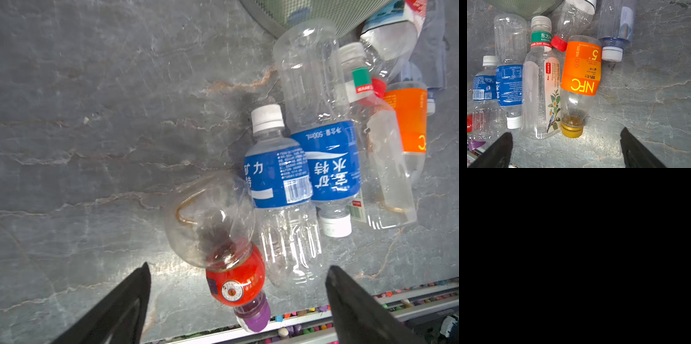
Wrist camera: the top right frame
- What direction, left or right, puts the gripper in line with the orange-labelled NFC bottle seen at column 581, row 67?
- Right, judging by the image.
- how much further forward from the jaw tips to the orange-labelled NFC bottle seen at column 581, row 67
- 115 mm.
